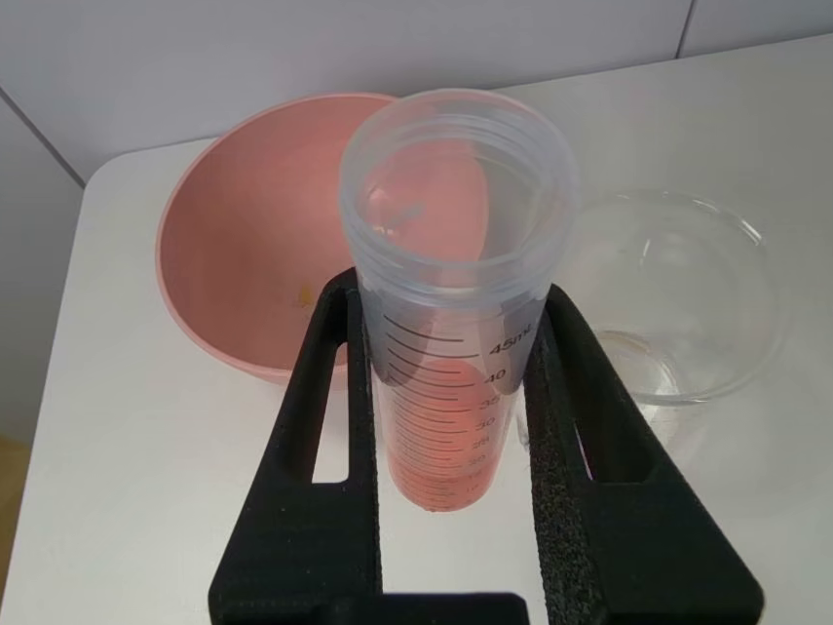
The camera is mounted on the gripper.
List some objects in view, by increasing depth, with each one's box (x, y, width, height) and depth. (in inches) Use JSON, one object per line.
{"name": "clear glass cup", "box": [554, 190, 230, 217], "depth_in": 12.3}
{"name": "pink bowl", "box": [156, 94, 238, 289], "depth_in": 13.0}

